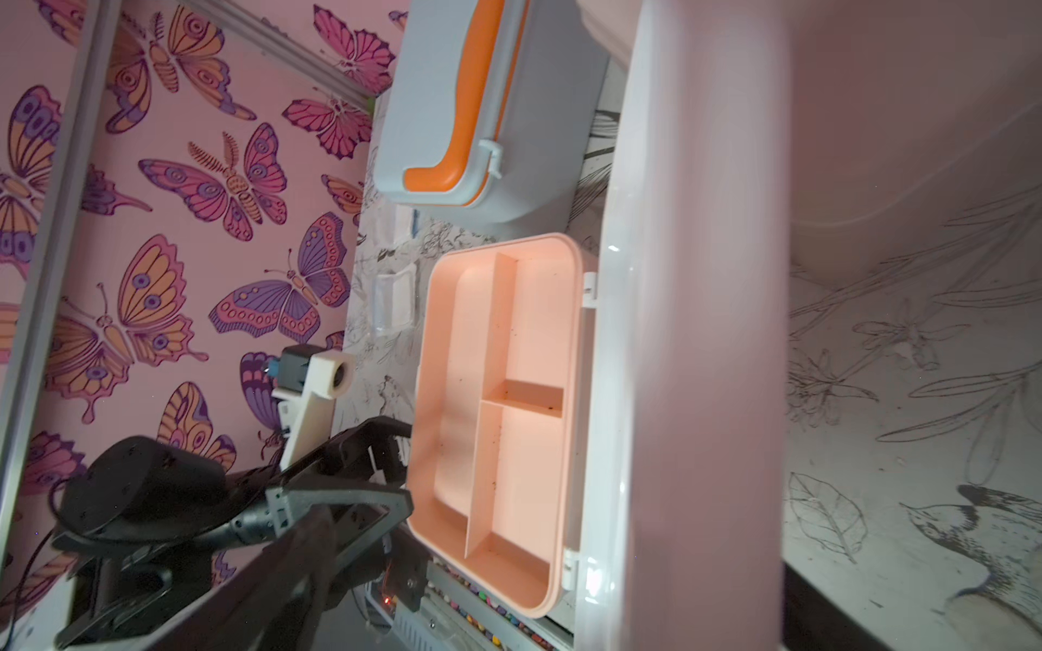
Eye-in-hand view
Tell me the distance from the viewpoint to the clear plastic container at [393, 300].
61.2 centimetres
